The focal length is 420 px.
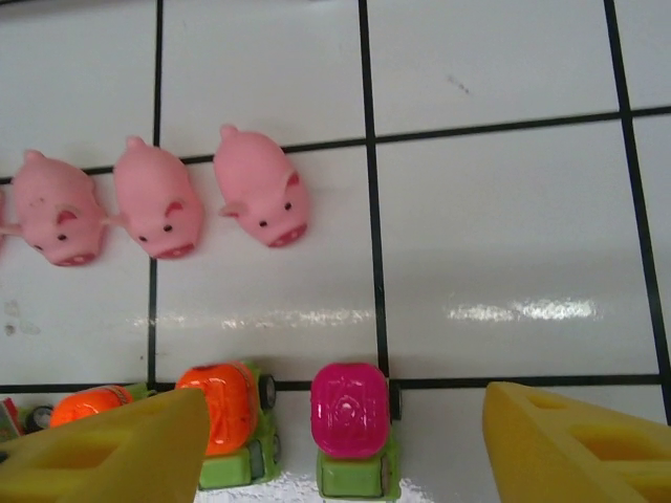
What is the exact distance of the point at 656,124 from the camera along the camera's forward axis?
15.8cm

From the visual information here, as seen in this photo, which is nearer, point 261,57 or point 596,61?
point 596,61

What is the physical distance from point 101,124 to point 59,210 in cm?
5.6

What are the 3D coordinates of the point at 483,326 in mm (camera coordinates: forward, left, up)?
(158, -57, -27)

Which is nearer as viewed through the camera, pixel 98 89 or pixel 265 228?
pixel 265 228

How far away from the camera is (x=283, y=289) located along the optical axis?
0.174 metres

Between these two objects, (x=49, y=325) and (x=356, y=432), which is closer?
(x=356, y=432)

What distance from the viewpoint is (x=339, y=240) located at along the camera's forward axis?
0.172 meters

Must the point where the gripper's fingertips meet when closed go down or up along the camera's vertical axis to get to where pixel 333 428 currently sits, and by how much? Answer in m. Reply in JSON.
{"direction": "down", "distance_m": 0.022}

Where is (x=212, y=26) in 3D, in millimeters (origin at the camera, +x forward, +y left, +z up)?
(197, 59, 110)

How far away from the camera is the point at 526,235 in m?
0.160

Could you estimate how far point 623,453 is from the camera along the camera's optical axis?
69 mm

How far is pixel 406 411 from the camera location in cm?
15.9

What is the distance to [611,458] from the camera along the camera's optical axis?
7.1 cm

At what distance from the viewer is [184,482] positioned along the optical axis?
81mm

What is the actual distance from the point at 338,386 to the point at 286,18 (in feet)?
0.539

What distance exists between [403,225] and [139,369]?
12.9 cm

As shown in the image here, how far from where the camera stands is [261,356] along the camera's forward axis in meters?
0.171

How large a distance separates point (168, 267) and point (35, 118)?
0.361ft

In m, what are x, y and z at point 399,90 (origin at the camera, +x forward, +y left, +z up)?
(0.177, -0.028, 0.071)

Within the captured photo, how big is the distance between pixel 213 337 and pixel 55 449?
10.9 centimetres

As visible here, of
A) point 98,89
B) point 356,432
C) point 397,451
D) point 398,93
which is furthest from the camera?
point 98,89

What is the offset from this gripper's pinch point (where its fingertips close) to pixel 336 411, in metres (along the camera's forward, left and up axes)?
(0.043, 0.002, -0.017)

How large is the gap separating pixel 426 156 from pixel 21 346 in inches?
7.98

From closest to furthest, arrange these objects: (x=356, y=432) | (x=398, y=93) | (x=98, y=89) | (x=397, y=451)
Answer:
(x=356, y=432)
(x=397, y=451)
(x=398, y=93)
(x=98, y=89)

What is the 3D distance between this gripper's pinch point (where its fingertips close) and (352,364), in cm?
4.8

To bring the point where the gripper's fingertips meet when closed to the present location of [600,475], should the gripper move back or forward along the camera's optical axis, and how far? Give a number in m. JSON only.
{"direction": "back", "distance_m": 0.037}
